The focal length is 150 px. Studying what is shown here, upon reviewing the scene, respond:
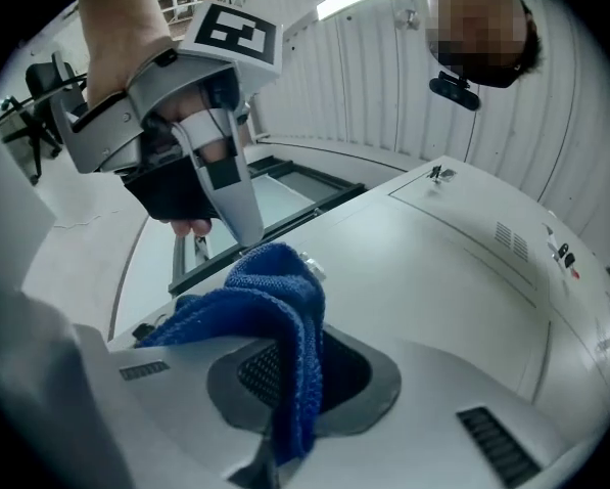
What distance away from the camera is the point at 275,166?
272.9cm

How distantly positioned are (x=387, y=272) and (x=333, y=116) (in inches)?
98.16

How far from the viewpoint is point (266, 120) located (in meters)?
3.272

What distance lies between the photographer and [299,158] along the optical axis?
8.483ft

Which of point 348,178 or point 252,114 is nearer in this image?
point 348,178

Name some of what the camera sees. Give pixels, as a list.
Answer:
- cloth [277, 308]

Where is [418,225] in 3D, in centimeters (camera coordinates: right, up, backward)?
(14.8, 2.5, -17.4)

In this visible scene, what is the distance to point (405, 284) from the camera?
12.6 centimetres

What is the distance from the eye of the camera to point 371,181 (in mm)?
1618

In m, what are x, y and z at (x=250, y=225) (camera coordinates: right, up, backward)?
(-0.042, 0.014, -0.115)

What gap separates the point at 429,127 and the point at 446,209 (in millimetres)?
1592

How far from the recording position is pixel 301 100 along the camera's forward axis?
203.0cm

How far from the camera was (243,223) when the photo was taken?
111mm

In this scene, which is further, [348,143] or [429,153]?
[348,143]

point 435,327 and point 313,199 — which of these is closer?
point 435,327

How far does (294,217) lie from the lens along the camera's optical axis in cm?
143.7

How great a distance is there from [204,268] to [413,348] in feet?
4.782

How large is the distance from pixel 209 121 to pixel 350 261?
0.164m
